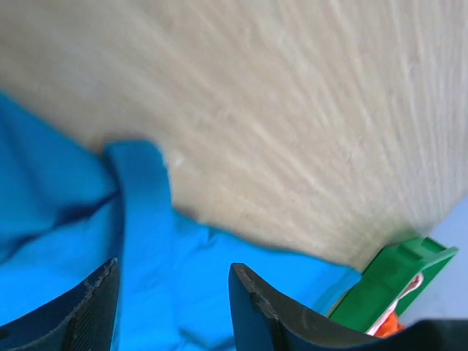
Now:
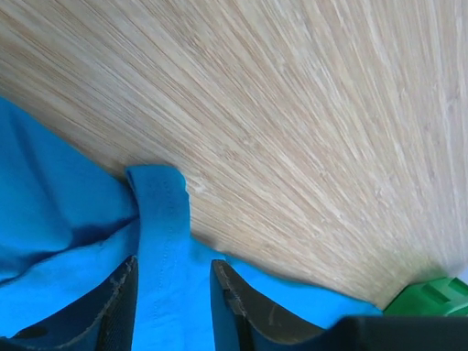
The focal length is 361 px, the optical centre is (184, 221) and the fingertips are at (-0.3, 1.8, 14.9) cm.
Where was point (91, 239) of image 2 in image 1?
[76, 215]
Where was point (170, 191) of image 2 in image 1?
[151, 165]
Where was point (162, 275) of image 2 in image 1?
[149, 248]
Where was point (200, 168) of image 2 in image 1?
[177, 141]
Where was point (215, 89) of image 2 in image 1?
[186, 61]
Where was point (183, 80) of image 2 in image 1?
[155, 53]
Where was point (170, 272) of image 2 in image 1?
[156, 245]
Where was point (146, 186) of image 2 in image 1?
[127, 160]
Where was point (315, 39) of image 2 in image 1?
[279, 9]
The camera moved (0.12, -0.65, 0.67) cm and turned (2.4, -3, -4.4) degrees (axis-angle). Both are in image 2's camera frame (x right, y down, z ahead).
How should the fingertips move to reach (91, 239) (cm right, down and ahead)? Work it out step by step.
Same point in image 1: (76, 215)
Lens distortion: small
With the camera's turn undone = (76, 215) rotated by (-2.4, 3, 4.4) degrees = (96, 223)
Shift in y = 223 - 239 = -16 px
Pixels from centre = 223 - 221 = 2 px
Depth = (focal length · move down - pixels from centre · move ahead) / shift = (361 · (-0.65) - 2 · 0.67) / (-16) = (-234.65 - 1.34) / (-16) = -235.99 / (-16) = 14.7 cm
Right of the camera = (x - centre x) · depth / focal length = (91 - 184) · 14.7 / 361 = -3.8 cm
Down from the camera = (y - centre y) · depth / focal length = (239 - 221) · 14.7 / 361 = 0.7 cm
From the fingertips = (right, down, depth) - fingertips = (-3.8, 0.7, 14.7) - (-0.3, 1.8, 14.9) = (-3.5, -1.1, -0.2) cm
Is that point where the fingertips would close? maybe
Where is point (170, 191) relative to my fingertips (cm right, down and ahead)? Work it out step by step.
Same point in image 1: (151, 165)
Lens distortion: small
With the camera's turn undone = (151, 165) rotated by (-2.4, 3, 4.4) degrees = (174, 179)
Shift in y = 179 - 191 = -12 px
Pixels from centre = 179 - 221 = -42 px
Depth = (focal length · move down - pixels from centre · move ahead) / shift = (361 · (-0.65) - (-42) · 0.67) / (-12) = (-234.65 - (-28.14)) / (-12) = -206.51 / (-12) = 17.2 cm
Right of the camera = (x - centre x) · depth / focal length = (170 - 184) · 17.2 / 361 = -0.7 cm
Down from the camera = (y - centre y) · depth / focal length = (191 - 221) · 17.2 / 361 = -1.4 cm
From the fingertips = (right, down, depth) - fingertips = (-0.7, -1.4, 17.2) - (-0.3, 1.8, 14.9) = (-0.4, -3.2, 2.3) cm
Is that point where the fingertips would close? no
